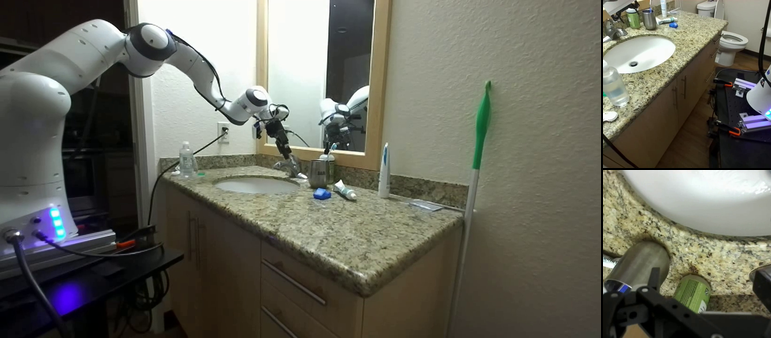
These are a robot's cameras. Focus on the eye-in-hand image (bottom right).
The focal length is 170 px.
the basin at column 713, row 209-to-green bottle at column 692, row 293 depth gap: 6.2 cm
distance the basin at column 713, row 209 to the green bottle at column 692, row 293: 14.9 cm
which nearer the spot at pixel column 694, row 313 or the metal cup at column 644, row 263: the spot at pixel column 694, row 313
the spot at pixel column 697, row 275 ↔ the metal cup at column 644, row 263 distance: 11.7 cm
